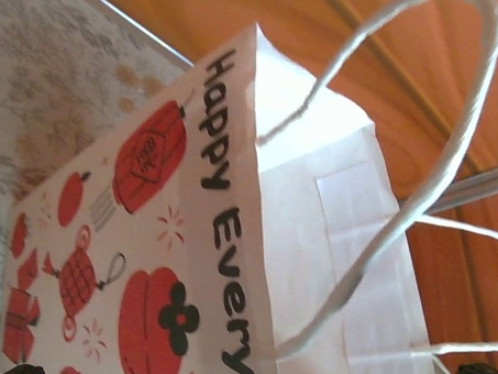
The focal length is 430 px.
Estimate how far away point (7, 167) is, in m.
0.357
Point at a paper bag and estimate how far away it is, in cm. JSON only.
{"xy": [143, 260], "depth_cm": 20.2}
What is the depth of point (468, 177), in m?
0.860
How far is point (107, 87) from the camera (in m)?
0.460
